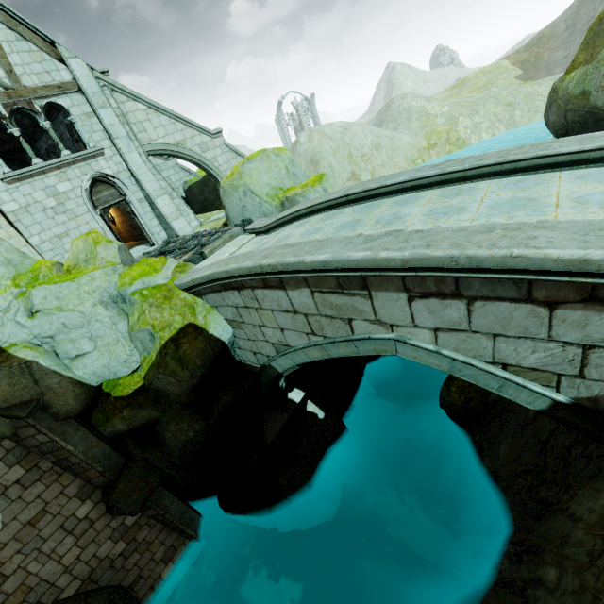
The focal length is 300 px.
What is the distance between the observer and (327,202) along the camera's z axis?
7.32m

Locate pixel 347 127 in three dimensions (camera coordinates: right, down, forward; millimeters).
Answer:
(6285, -23909, 41469)

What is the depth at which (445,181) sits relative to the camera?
5691 mm

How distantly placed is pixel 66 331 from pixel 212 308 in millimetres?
3418

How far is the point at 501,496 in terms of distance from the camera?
8.25 metres

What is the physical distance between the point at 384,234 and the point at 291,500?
9.81 m

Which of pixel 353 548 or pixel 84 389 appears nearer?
pixel 84 389

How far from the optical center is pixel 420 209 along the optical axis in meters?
5.24

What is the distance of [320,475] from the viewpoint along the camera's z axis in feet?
34.8

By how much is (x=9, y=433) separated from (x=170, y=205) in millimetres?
9695

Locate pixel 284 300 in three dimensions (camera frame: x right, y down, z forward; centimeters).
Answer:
(-32, -3, 552)

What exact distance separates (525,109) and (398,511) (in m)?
49.8

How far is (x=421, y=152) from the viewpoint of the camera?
40.8 meters

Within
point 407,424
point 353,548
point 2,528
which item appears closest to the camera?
point 2,528

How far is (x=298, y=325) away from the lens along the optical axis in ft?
18.9

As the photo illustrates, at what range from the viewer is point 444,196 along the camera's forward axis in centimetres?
535

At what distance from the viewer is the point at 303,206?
785 centimetres

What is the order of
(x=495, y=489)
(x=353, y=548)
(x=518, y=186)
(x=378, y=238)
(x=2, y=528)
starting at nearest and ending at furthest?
(x=378, y=238), (x=518, y=186), (x=2, y=528), (x=495, y=489), (x=353, y=548)

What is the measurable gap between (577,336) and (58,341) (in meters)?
9.58

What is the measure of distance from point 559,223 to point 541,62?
213ft

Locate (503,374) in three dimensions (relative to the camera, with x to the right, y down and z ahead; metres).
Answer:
(2.52, 0.90, 3.77)

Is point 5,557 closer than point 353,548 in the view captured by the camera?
Yes
